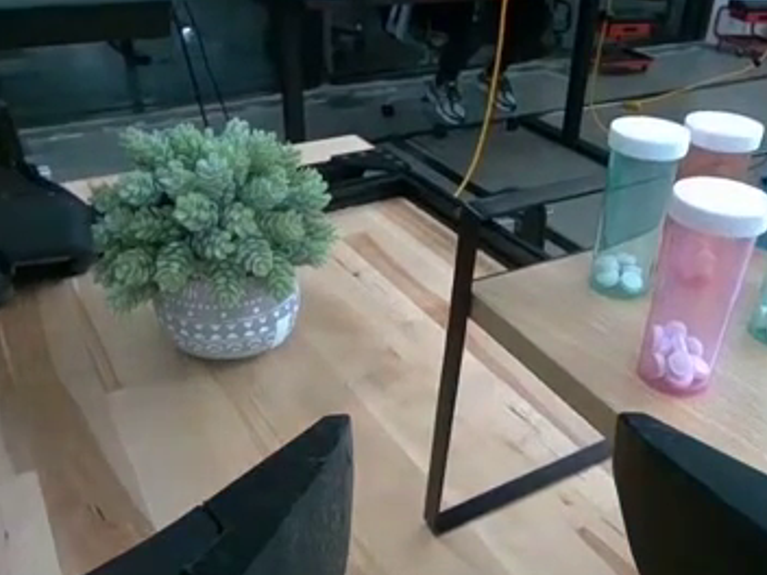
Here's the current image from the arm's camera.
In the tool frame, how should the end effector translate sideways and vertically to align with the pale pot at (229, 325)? Left 13.3 cm and down 9.8 cm.
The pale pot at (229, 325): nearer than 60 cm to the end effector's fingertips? Yes.
